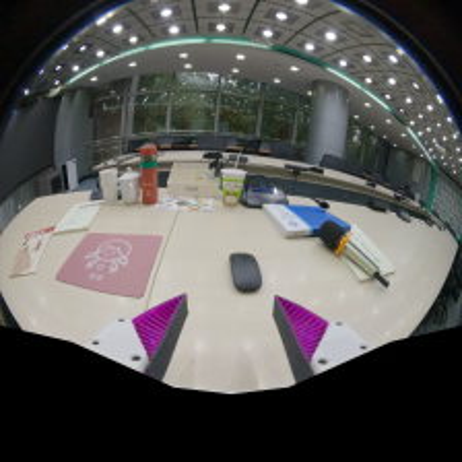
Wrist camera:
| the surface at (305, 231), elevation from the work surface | 2 centimeters |
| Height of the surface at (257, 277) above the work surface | 2 centimeters |
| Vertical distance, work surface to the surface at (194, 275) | 0 centimeters |
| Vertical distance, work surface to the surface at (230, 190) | 7 centimeters |
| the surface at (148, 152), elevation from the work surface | 20 centimeters |
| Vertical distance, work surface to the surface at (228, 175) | 12 centimeters |
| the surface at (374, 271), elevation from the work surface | 3 centimeters |
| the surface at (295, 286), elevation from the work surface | 0 centimeters |
